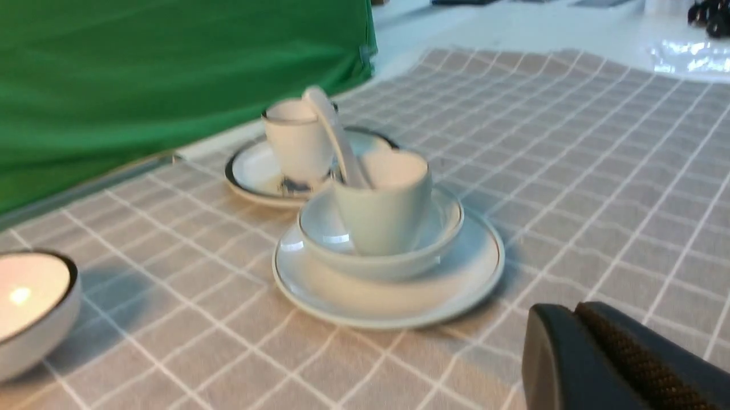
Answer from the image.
Depth-wise, which is further back, the surface at (521, 222) or the surface at (446, 54)? Answer in a sentence.
Answer:
Given the surface at (521, 222) and the surface at (446, 54), the farther one from the lens is the surface at (446, 54).
Looking at this photo, would you say the surface at (405, 47) is nearer to the camera than the surface at (624, 349)? Reply YES or NO.
Answer:
NO.
Looking at this photo, what's the depth of the surface at (224, 76)? Answer in a sentence.
Answer:
The depth at the surface at (224, 76) is 69.6 cm.
How far is the surface at (585, 124) located from the surface at (405, 47)? Answer in a sentence.
Answer:
Measured in 3D, the distance from the surface at (585, 124) to the surface at (405, 47) is 50.2 cm.
The surface at (196, 299) is how far from the camera? Answer in a sentence.
Answer:
From where the picture was taken, the surface at (196, 299) is about 39.9 cm away.
Straight-line distance, the surface at (224, 76) to the surface at (624, 349)? Answer in a sentence.
Answer:
The distance of the surface at (224, 76) from the surface at (624, 349) is about 67.9 cm.
